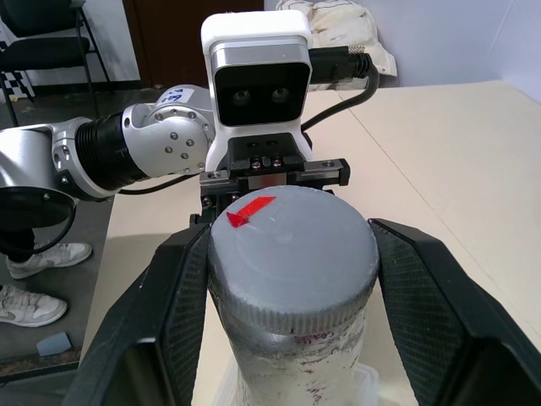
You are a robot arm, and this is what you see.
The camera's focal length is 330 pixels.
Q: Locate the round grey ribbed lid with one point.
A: (291, 255)
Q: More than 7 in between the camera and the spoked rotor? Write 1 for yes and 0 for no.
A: Spoked rotor not found
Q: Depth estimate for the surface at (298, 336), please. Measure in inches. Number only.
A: 3.2
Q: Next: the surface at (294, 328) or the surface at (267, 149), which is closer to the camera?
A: surface at (294, 328)
